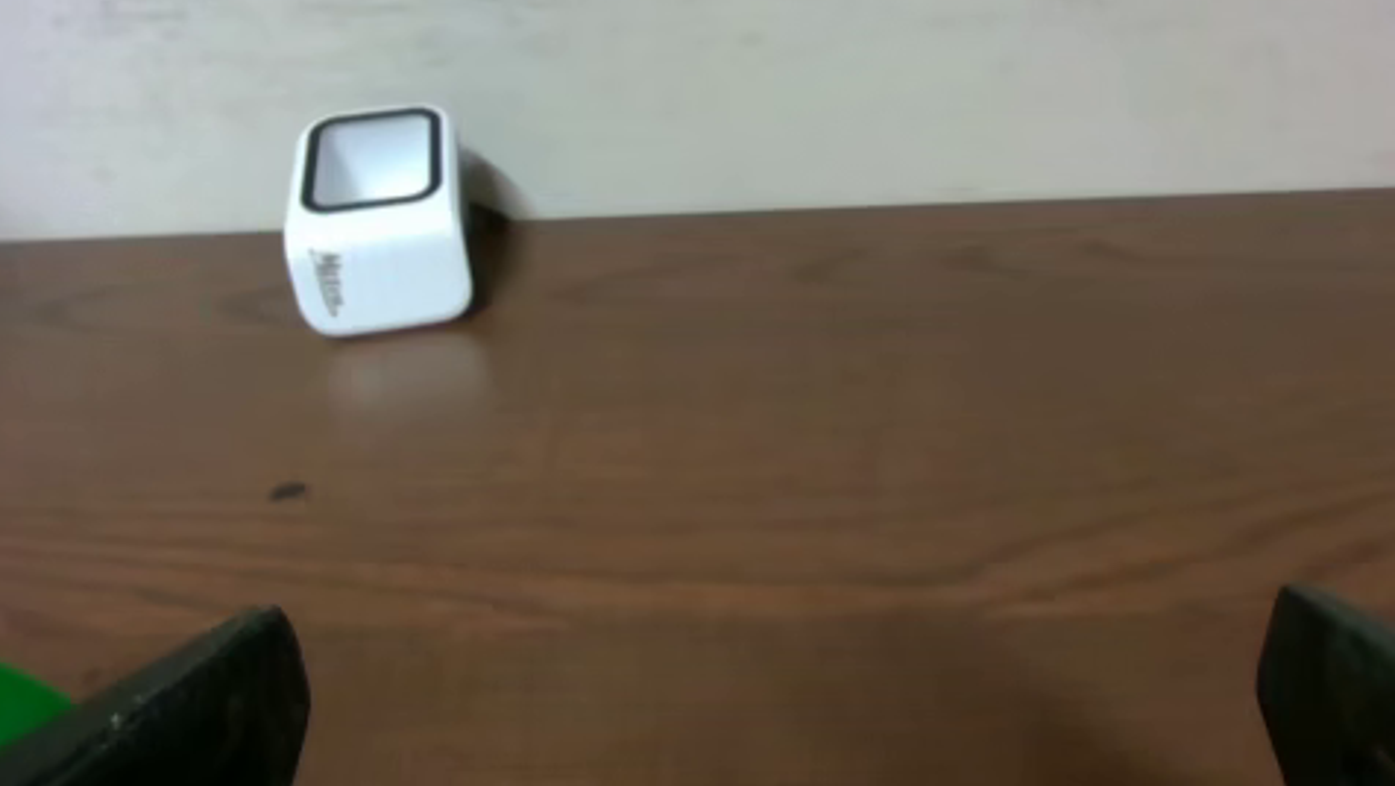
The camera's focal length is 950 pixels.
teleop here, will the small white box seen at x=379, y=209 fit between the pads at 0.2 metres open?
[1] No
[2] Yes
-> 2
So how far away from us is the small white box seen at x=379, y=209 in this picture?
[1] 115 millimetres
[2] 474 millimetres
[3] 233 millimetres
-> 2
